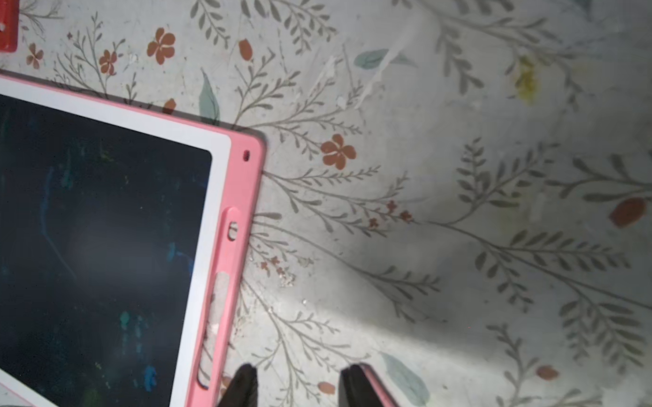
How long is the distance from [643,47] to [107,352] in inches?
10.39

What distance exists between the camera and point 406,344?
135mm

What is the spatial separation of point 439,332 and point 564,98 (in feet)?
0.301

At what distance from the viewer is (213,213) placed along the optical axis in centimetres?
14.6

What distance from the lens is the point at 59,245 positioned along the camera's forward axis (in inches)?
6.77

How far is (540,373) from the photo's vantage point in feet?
0.407

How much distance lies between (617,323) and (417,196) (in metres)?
0.078

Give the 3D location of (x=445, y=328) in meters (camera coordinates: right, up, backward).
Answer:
(0.047, -0.047, -0.131)

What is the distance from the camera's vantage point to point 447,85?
0.124 metres

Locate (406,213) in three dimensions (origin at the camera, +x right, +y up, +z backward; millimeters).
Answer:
(32, -4, -131)

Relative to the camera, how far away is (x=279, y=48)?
0.139m

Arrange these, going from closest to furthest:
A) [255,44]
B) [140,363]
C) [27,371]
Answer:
[255,44], [140,363], [27,371]

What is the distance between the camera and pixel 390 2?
127 millimetres

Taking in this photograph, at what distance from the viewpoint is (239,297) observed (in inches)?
5.99

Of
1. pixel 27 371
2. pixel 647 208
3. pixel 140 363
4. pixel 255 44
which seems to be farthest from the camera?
pixel 27 371

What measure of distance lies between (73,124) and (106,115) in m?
0.025

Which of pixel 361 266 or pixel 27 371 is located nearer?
pixel 361 266

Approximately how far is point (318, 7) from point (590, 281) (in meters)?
0.141

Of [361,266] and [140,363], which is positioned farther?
[140,363]

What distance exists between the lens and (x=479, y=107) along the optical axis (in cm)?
12.2

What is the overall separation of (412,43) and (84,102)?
0.167 m

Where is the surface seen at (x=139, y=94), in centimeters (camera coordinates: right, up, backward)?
(-9.7, 5.3, -15.7)

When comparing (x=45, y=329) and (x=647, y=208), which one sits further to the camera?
(x=45, y=329)
